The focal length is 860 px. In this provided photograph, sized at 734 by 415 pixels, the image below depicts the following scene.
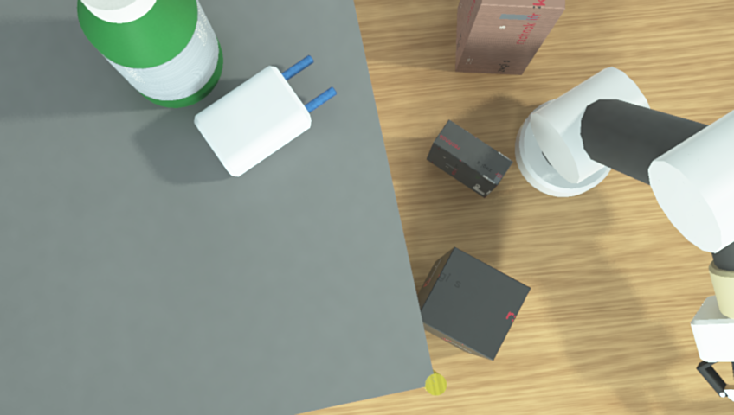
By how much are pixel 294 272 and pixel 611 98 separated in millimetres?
462

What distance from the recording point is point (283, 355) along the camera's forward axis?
40.4 cm

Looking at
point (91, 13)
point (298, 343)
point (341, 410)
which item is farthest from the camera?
point (341, 410)

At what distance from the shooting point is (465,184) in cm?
92.0

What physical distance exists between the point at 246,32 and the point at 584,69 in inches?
23.65

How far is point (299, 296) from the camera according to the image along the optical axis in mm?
407

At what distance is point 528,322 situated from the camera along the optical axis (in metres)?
0.906

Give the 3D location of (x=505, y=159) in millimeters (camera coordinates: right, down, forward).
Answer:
(135, -47, 836)

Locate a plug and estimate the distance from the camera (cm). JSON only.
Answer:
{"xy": [257, 118], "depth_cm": 39.4}

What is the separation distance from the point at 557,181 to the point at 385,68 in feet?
0.728

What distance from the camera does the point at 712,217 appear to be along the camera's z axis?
0.580 meters

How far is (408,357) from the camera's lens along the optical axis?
1.325 ft

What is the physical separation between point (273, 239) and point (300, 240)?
0.042ft

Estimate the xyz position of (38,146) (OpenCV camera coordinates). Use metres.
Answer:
(-0.158, -0.029, 0.416)

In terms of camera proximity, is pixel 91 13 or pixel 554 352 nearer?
pixel 91 13

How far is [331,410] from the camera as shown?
35.16 inches

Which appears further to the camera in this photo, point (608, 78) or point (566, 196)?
point (566, 196)

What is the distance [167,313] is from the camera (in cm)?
40.6
